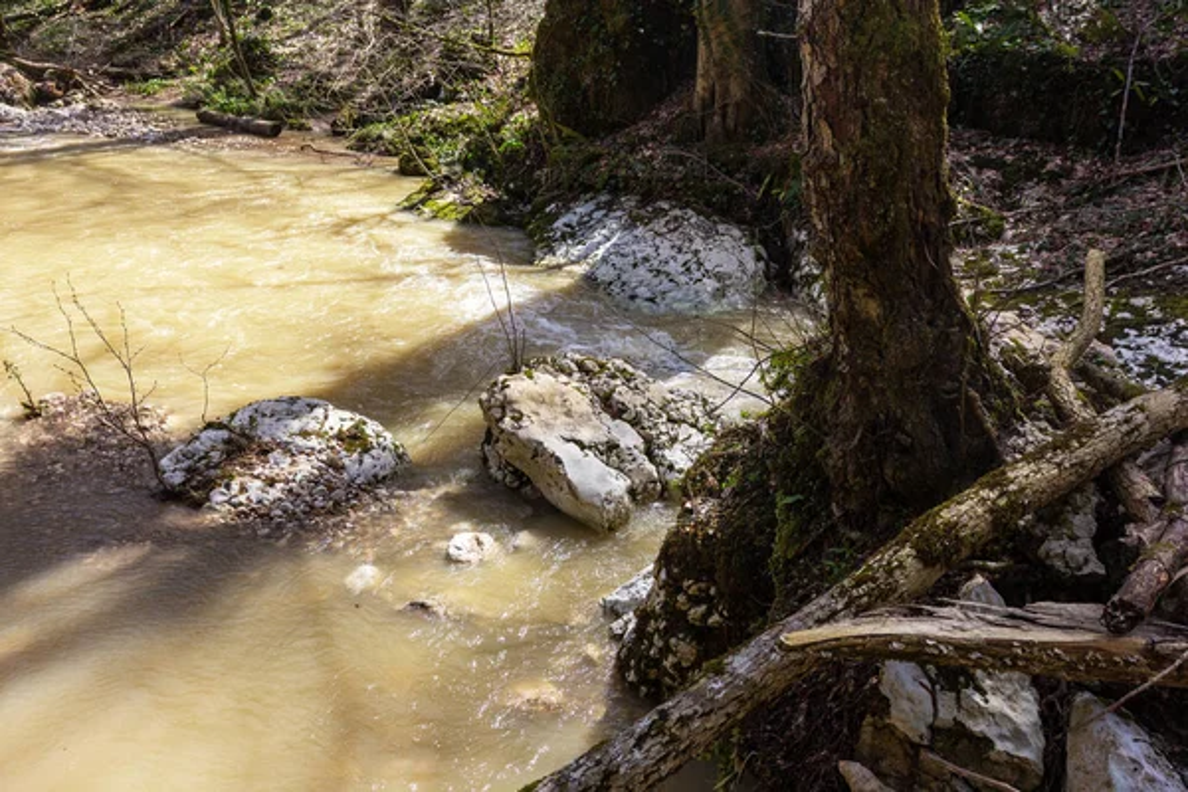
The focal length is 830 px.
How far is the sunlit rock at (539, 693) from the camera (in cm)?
367.2
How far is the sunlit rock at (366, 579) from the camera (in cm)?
446.1
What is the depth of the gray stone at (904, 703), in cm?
243.8
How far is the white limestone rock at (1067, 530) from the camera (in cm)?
273.0
